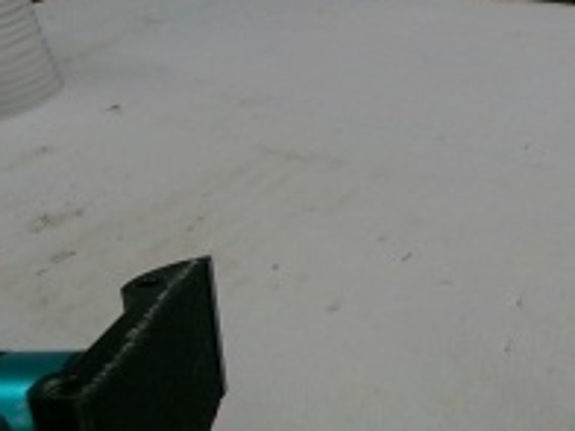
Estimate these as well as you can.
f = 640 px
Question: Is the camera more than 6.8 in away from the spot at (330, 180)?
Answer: yes

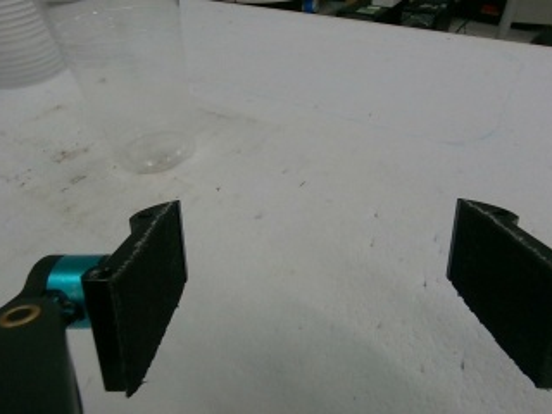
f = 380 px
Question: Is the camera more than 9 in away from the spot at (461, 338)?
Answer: no

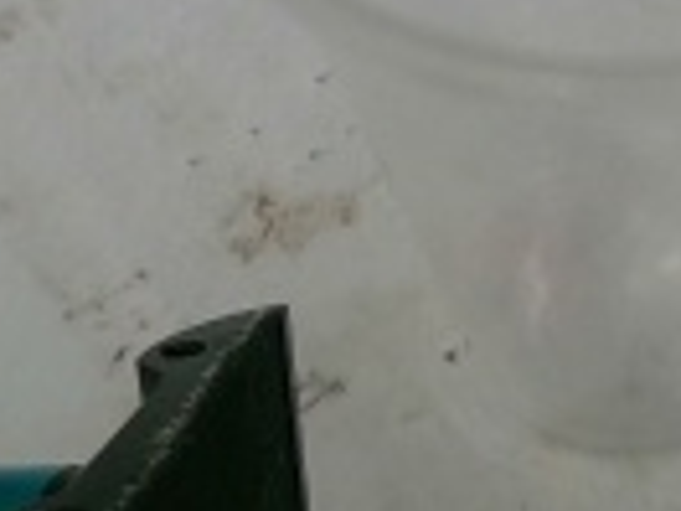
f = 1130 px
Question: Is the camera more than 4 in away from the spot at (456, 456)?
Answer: yes

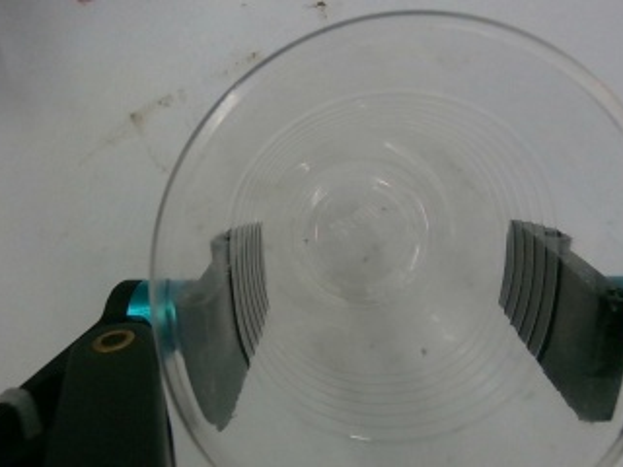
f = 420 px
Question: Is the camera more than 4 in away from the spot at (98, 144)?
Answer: yes

